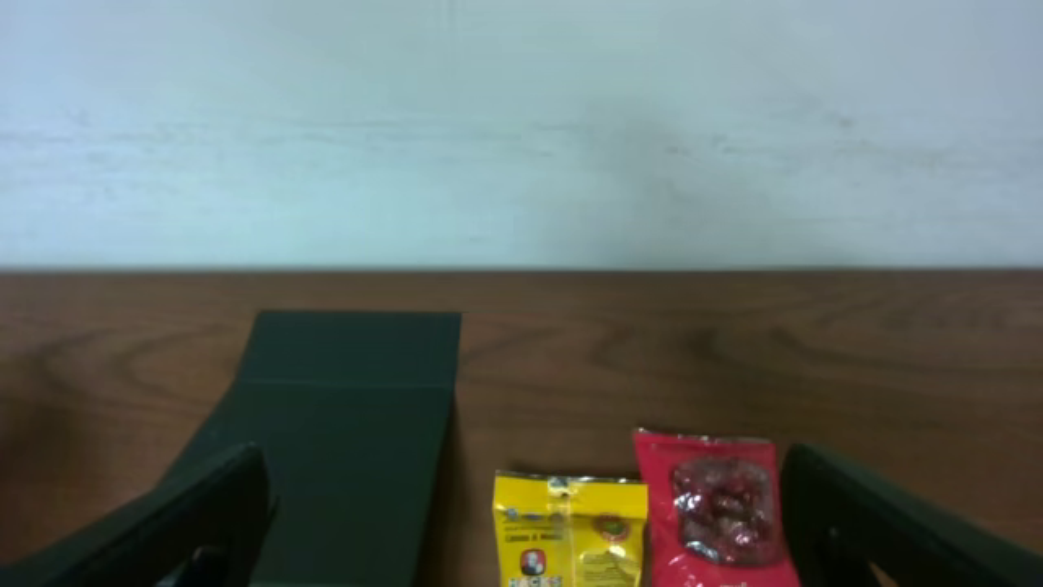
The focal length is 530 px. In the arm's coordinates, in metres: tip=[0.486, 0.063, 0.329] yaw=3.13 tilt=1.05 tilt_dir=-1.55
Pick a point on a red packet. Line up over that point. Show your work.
Red packet: pixel (711, 475)
Spot straight below the gripper: below the image
Error right in the image ≈ 0.127 m
Error up in the image ≈ 0.090 m
Image right, in the arm's axes = (cos(yaw), sin(yaw)) = (cos(3.13), sin(3.13)) = (-1.000, 0.012)
Image up, in the arm's axes = (-sin(yaw), cos(yaw)) = (-0.012, -1.000)
Move = error right × image right + error up × image up = 0.127 × (-1.000, 0.012) + 0.090 × (-0.012, -1.000) = (-0.128, -0.088) m
New position = tip + move = (0.486, 0.063) + (-0.128, -0.088) = (0.358, -0.025) m
Length of the move = √((-0.128)² + (-0.088)²) = 0.155 m
Lined up to begin with (within 0.02 m)? 0.155 ≥ 0.02, so no
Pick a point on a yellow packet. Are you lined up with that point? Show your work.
Yellow packet: pixel (566, 519)
Spot straight below the gripper: below the image
Error right in the image ≈ 0.018 m
Error up in the image ≈ 0.061 m
Image right, in the arm's axes = (cos(yaw), sin(yaw)) = (cos(3.13), sin(3.13)) = (-1.000, 0.012)
Image up, in the arm's axes = (-sin(yaw), cos(yaw)) = (-0.012, -1.000)
Move = error right × image right + error up × image up = 0.018 × (-1.000, 0.012) + 0.061 × (-0.012, -1.000) = (-0.019, -0.061) m
New position = tip + move = (0.486, 0.063) + (-0.019, -0.061) = (0.467, 0.002) m
Length of the move = √((-0.019)² + (-0.061)²) = 0.064 m
Lined up (within 0.02 m)? 0.064 ≥ 0.02, so no
